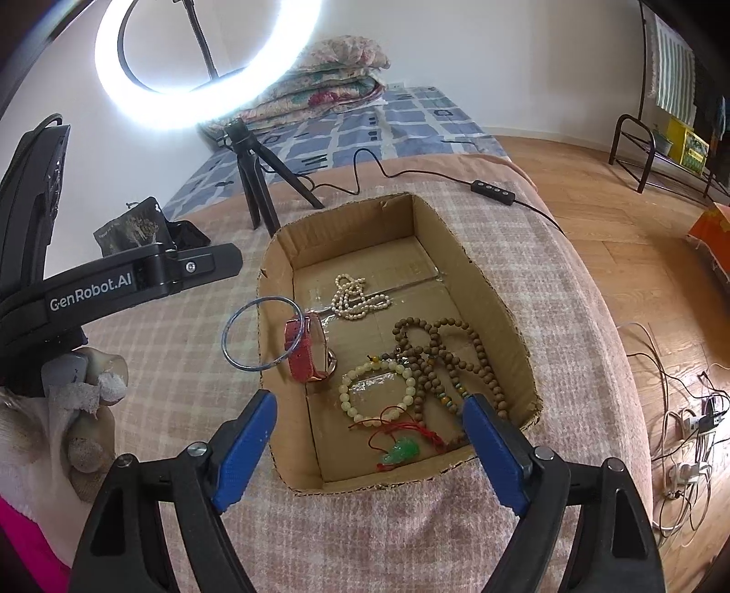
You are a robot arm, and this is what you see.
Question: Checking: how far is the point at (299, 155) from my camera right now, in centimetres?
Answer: 63 centimetres

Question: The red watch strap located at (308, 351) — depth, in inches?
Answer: 8 inches

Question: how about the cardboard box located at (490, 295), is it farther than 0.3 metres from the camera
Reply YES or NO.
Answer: NO

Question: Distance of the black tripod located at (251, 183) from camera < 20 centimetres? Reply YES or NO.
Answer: NO

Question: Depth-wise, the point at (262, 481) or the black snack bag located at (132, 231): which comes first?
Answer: The point at (262, 481)

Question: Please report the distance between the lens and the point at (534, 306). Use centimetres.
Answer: 25 centimetres

